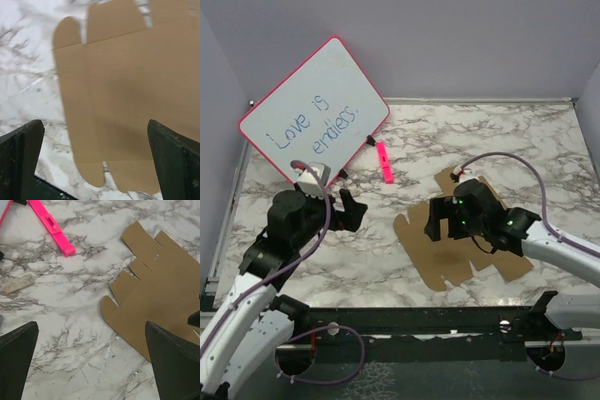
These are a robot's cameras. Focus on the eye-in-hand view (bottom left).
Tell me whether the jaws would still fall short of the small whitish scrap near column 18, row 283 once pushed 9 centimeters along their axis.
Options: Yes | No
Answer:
Yes
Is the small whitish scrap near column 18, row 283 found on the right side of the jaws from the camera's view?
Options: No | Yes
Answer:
No
